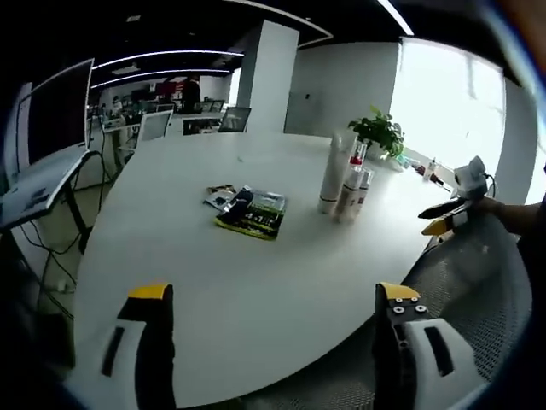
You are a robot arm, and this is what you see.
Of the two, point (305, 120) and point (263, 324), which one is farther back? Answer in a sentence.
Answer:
From the camera's viewpoint, the farther of point (305, 120) and point (263, 324) is point (305, 120).
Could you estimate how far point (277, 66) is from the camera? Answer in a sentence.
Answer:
From the viewpoint of this photo, point (277, 66) is 2386 millimetres away.
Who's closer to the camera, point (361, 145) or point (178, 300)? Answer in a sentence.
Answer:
Of point (178, 300) and point (361, 145), the one nearer the lens is point (178, 300).
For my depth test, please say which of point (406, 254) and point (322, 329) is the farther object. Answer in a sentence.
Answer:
Between point (406, 254) and point (322, 329), the more distant from the lens is point (406, 254).
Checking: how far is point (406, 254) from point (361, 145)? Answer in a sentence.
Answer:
A string stretched from point (406, 254) to point (361, 145) would measure 254 millimetres.
